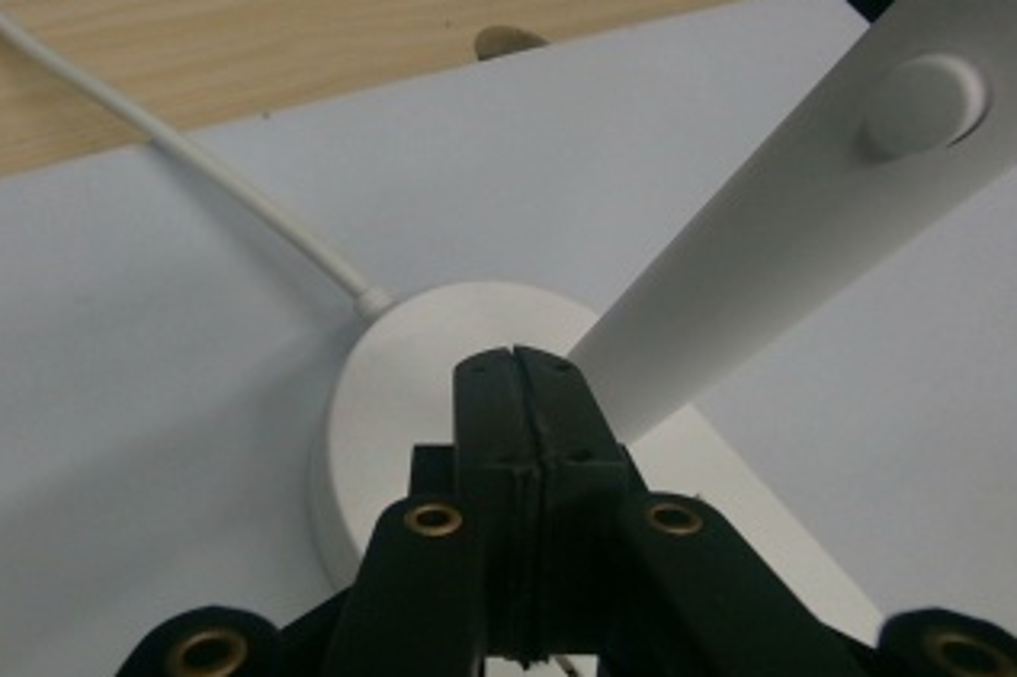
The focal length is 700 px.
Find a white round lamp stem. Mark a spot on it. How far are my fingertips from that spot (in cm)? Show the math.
Where the fingertips would meet: at (505, 409), depth ≈ 11.4 cm
White round lamp stem: at (986, 62), depth ≈ 6.5 cm
Forward = object depth − fingertip depth = 6.5 − 11.4 = -4.9 cm
Right of the fingertips ≈ 4.2 cm
Down from the fingertips ≈ -3.6 cm
Straight-line distance = √(forward² + right² + down²) = √((-4.9)² + 4.2² + (-3.6)²) = 7.4 cm
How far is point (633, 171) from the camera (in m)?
0.278
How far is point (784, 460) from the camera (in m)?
0.232
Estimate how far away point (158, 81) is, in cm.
25.2
